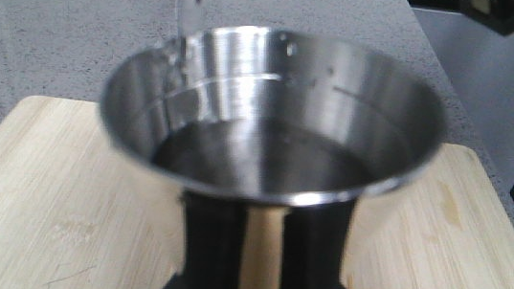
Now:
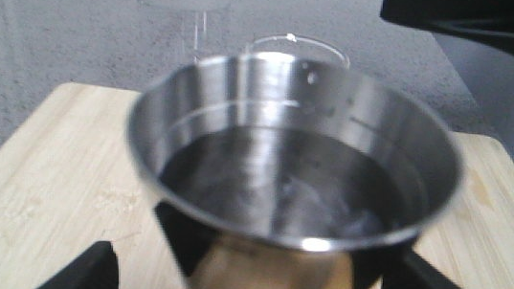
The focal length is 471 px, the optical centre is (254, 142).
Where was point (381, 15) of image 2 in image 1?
moved
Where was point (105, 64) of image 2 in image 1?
[80, 69]
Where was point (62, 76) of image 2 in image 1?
[35, 83]
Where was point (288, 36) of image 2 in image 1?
hidden
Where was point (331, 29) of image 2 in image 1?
[317, 23]
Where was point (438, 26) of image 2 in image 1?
moved
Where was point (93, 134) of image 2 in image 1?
[56, 154]
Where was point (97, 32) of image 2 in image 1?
[73, 32]
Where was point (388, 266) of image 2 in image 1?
on the gripper
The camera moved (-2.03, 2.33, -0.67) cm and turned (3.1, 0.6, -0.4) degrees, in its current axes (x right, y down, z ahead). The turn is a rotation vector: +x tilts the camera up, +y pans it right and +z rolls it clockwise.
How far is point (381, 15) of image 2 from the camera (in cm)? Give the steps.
Match in image 1: it moved, so can't triangulate
Depth ≈ 16.2 cm
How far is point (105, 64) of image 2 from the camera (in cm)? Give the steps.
Match in image 1: (80, 69)
Lens distortion: small
Without the rotation = (80, 69) rotated by (-3.1, -0.6, 0.4) degrees = (76, 93)
Parallax in x = 76 − 105 = -29 px
Pixels from centre = 76 − 254 = -178 px
Depth = (focal length × move right − pixels from centre × move ahead) / parallax = (471 × (-2.03) − (-178) × (-0.67)) / (-29) = (-956.13 − 119.26) / (-29) = -1075.39 / (-29) = 37.1 cm
